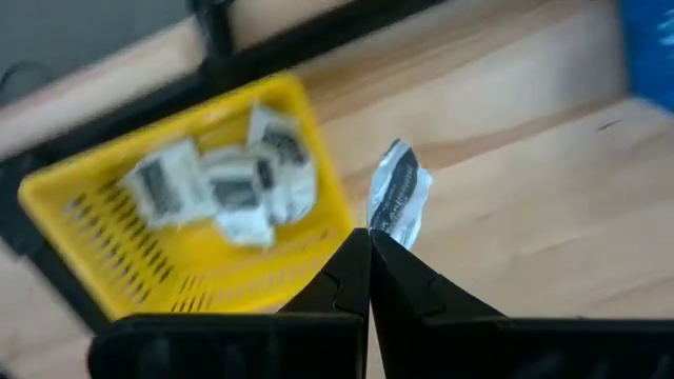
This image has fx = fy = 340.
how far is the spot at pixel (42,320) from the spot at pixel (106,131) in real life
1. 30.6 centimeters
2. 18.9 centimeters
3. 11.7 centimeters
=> 2. 18.9 centimeters
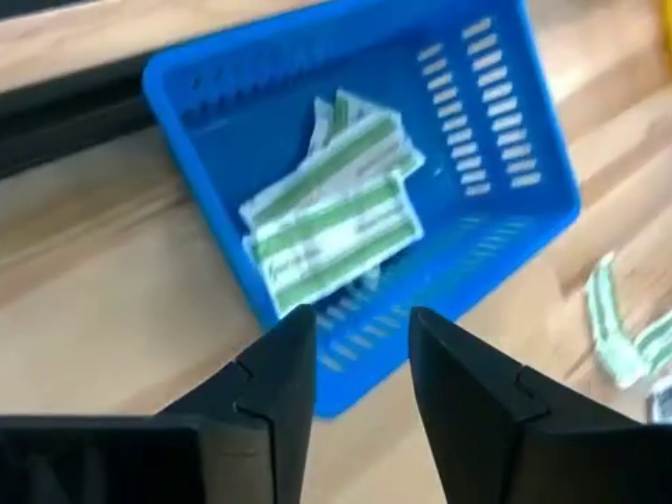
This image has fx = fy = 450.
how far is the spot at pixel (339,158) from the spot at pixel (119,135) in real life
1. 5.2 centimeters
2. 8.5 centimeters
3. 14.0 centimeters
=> 2. 8.5 centimeters
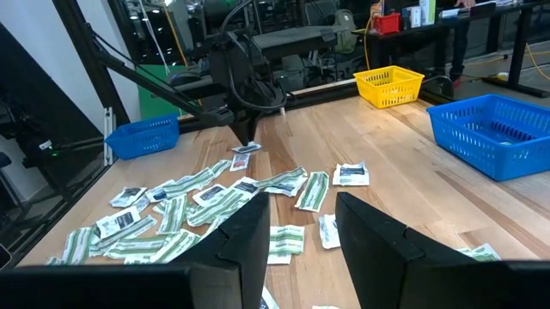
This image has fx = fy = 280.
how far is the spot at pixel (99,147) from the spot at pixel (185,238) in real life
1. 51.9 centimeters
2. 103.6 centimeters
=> 1. 51.9 centimeters
